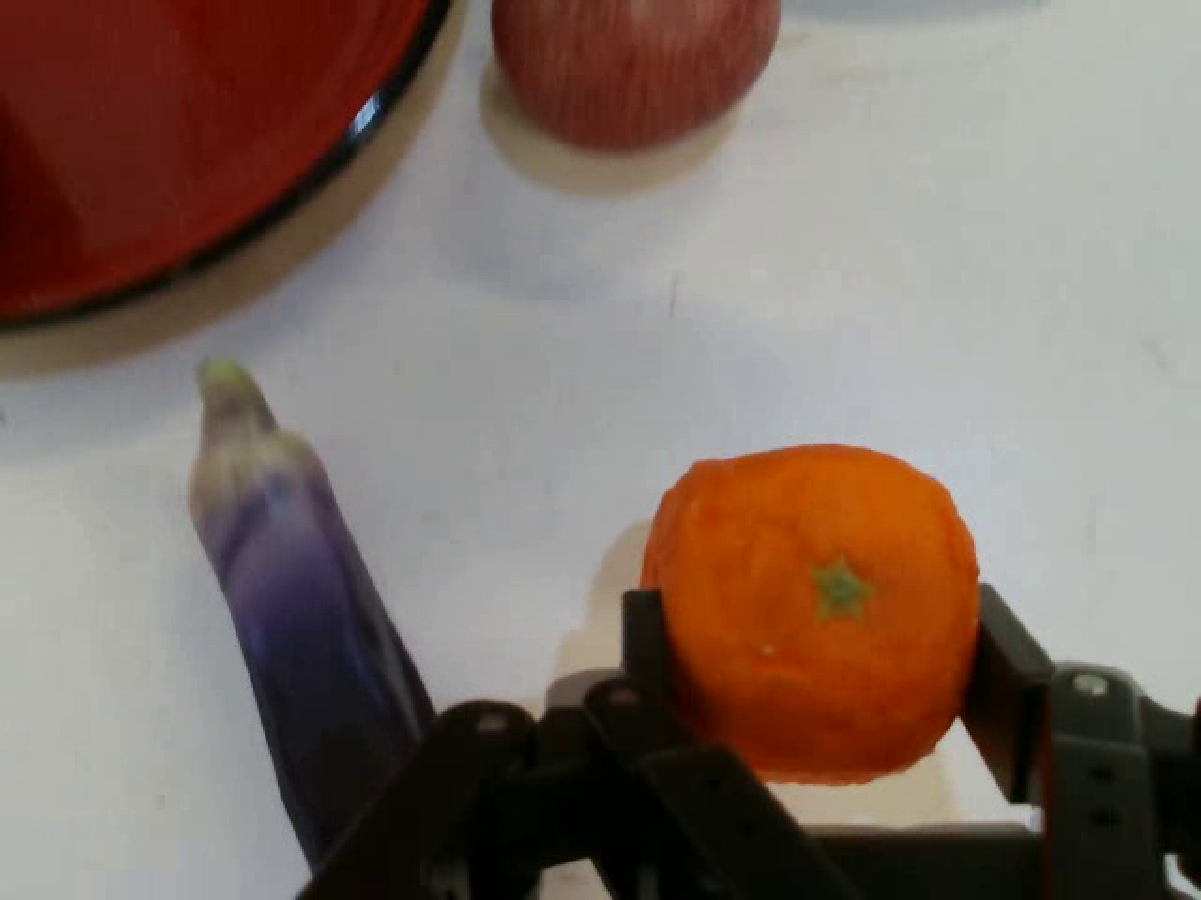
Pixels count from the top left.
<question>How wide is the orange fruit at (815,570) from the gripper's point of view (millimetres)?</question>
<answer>42</answer>
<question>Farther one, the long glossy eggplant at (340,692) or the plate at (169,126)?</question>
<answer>plate</answer>
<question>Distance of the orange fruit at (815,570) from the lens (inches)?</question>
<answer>6</answer>
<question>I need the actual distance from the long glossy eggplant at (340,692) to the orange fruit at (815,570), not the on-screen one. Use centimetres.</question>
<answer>10</answer>
